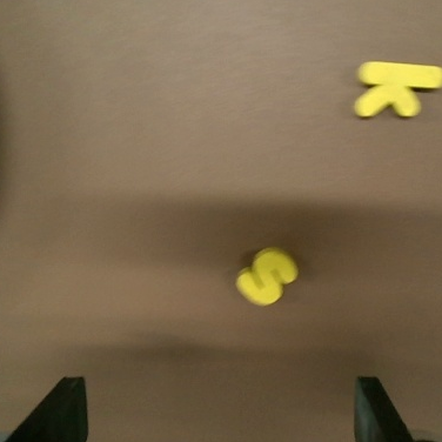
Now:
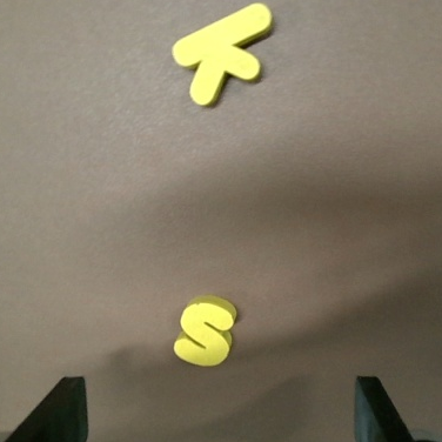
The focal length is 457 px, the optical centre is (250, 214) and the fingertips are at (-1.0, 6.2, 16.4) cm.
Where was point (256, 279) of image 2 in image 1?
[324, 257]
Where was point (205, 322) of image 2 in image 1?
[274, 269]
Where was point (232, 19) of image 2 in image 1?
[417, 68]
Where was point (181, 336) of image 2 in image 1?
[247, 272]
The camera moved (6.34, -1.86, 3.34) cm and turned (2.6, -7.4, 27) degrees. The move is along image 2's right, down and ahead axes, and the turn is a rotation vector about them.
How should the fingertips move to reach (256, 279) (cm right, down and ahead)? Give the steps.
In image 1: (324, 257)
Lens distortion: small
Without the rotation = (324, 257) rotated by (-2.6, 7.4, -27) degrees = (401, 225)
Parallax in x = 401 - 256 = 145 px
Pixels from centre = 401 - 250 = 151 px
Depth = (focal length * move right - pixels from centre * move ahead) / parallax = (457 * 6.34 - 151 * 3.34) / 145 = (2897.38 - 504.34) / 145 = 2393.04 / 145 = 16.5 cm
Right of the camera = (x - centre x) * depth / focal length = (256 - 250) * 16.5 / 457 = 0.2 cm
Down from the camera = (y - centre y) * depth / focal length = (279 - 214) * 16.5 / 457 = 2.3 cm
Offset = (right, down, depth) - fingertips = (0.2, 2.3, 16.5) - (-1.0, 6.2, 16.4) = (1.2, -3.9, 0.1) cm
Would closing now pinch that exact spot? no
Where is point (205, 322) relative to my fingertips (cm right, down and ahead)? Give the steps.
In image 1: (274, 269)
Lens distortion: small
Without the rotation = (274, 269) rotated by (-2.6, 7.4, -27) degrees = (360, 259)
Parallax in x = 360 - 205 = 155 px
Pixels from centre = 360 - 250 = 110 px
Depth = (focal length * move right - pixels from centre * move ahead) / parallax = (457 * 6.34 - 110 * 3.34) / 155 = (2897.38 - 367.4) / 155 = 2529.98 / 155 = 16.3 cm
Right of the camera = (x - centre x) * depth / focal length = (205 - 250) * 16.3 / 457 = -1.6 cm
Down from the camera = (y - centre y) * depth / focal length = (322 - 214) * 16.3 / 457 = 3.9 cm
Offset = (right, down, depth) - fingertips = (-1.6, 3.9, 16.3) - (-1.0, 6.2, 16.4) = (-0.6, -2.3, -0.1) cm
Would closing now pinch that exact spot? no
